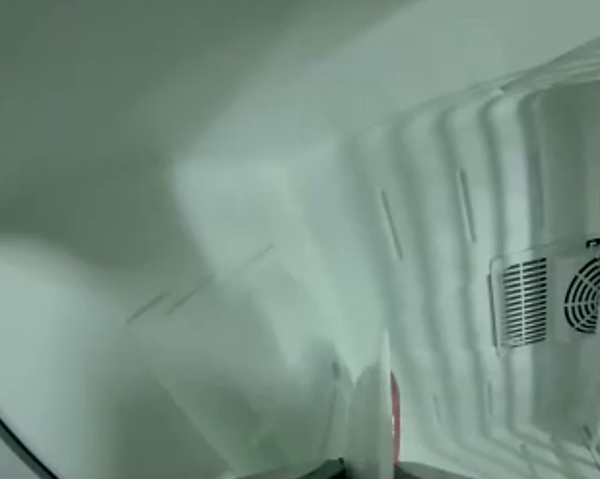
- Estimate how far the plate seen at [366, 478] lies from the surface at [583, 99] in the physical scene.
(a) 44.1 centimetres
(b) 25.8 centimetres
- b
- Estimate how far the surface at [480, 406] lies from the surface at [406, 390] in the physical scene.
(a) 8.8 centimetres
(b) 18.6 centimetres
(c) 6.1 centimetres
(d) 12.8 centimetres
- a
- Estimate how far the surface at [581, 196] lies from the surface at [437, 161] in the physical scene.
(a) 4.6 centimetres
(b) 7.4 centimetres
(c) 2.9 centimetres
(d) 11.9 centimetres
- d
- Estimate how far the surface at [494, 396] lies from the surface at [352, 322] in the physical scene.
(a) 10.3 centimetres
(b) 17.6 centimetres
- b
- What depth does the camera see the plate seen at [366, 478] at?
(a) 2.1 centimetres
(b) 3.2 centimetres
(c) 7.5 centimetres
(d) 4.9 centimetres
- c
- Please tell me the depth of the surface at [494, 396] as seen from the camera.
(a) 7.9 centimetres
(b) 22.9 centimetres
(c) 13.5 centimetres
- b
